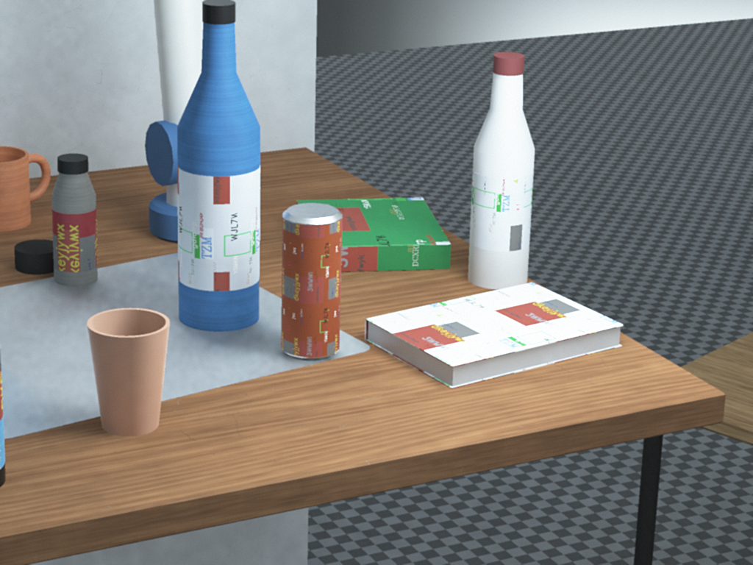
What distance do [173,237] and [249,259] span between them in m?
0.261

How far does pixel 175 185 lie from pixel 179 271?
0.816ft

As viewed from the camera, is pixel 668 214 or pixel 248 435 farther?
pixel 668 214

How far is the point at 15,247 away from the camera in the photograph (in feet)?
6.322

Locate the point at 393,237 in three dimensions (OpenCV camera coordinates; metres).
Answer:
(0.018, -0.046, 1.971)

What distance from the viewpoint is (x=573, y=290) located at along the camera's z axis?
456.6cm

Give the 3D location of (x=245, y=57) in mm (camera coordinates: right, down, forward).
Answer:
(-158, -270, 2308)

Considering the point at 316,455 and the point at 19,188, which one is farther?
the point at 19,188

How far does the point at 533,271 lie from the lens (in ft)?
15.380

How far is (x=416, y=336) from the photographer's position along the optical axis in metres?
1.727

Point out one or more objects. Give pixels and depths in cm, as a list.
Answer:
- mug [18, 186]: 203.7 cm
- cap [34, 257]: 191.0 cm

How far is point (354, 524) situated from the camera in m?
3.388

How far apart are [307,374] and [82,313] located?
0.837 ft

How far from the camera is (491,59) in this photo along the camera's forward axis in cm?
683.5

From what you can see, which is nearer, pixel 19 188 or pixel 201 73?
pixel 201 73

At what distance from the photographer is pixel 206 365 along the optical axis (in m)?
1.703

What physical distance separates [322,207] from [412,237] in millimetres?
278

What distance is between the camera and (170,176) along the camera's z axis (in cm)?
199.4
